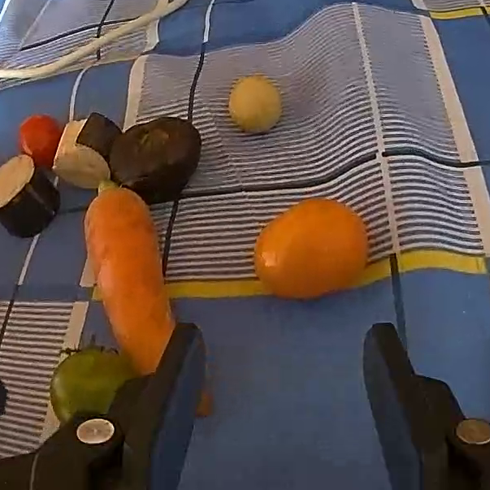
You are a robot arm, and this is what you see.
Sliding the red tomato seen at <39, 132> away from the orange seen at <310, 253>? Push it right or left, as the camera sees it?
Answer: left
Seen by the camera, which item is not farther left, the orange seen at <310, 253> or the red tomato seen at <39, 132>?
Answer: the orange
